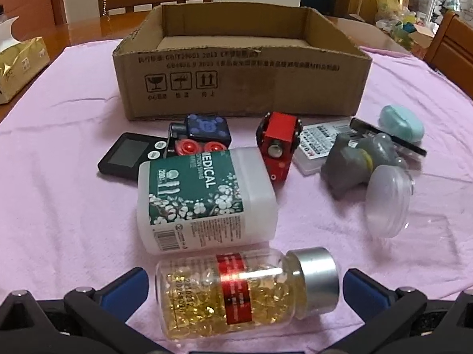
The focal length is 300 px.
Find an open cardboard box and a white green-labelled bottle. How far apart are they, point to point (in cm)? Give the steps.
Open cardboard box: pixel (242, 63), depth ≈ 25.1 cm
White green-labelled bottle: pixel (206, 199), depth ≈ 17.1 cm
Offset across the image ≈ 12.5 cm
Depth offset = 25.1 - 17.1 = 8.0 cm
Distance = √(offset across the image² + depth offset²) = √(12.5² + 8.0²) = 14.8 cm
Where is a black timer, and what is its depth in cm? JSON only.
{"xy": [128, 153], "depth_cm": 24.3}
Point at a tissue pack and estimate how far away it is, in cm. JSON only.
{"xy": [6, 67], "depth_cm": 29.8}
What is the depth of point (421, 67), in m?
0.459
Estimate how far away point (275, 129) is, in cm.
21.1
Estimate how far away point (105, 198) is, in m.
0.219
